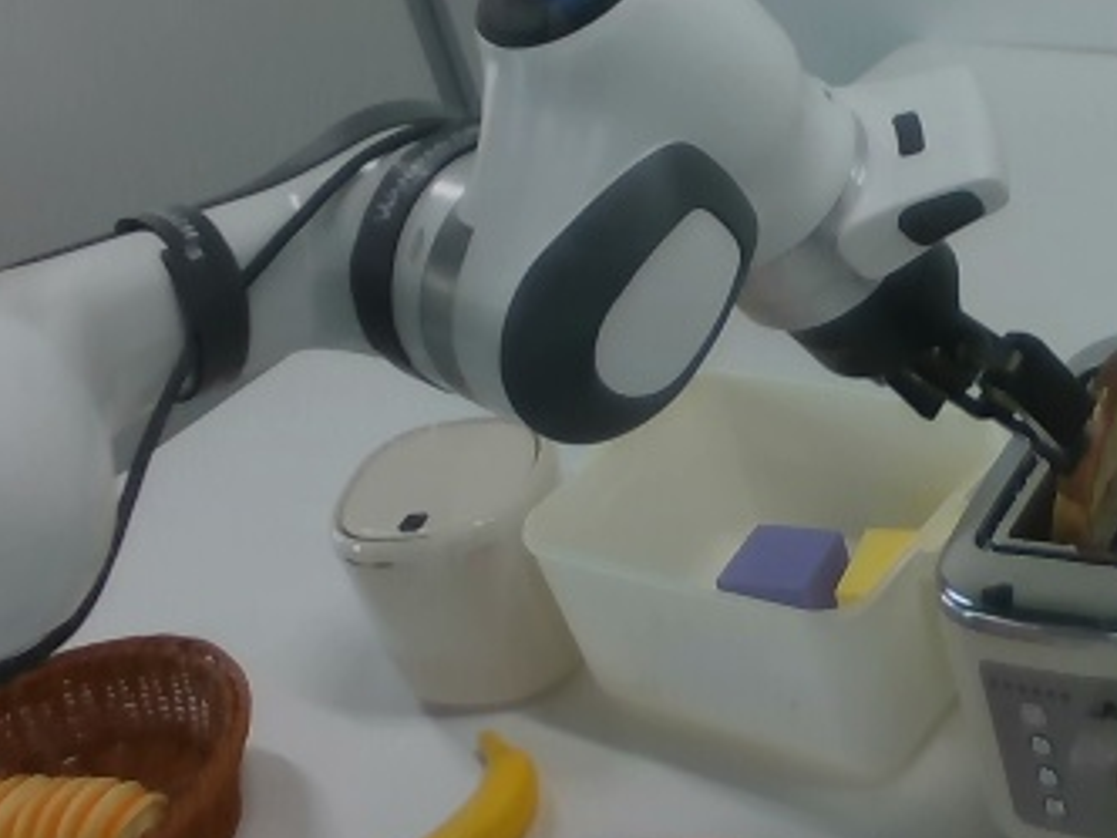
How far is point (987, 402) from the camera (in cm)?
88.1
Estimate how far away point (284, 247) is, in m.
0.737
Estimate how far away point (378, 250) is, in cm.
72.9
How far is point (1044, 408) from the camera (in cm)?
85.6
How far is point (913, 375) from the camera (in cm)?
87.2
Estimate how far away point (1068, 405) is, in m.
0.875
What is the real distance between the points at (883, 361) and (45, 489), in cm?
36.8
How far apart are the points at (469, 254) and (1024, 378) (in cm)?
25.2
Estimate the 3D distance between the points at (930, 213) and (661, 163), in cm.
12.4
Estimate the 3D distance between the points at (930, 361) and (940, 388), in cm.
1.4
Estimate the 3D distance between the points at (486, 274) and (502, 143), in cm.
4.5
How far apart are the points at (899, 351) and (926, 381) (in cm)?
4.0
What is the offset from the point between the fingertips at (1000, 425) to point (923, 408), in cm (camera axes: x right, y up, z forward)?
-3.6, 0.8, 1.9
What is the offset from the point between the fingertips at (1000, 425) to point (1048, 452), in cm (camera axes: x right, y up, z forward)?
1.7, -1.2, -4.7
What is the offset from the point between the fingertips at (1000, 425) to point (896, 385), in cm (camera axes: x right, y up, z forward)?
-4.9, 1.9, -0.1
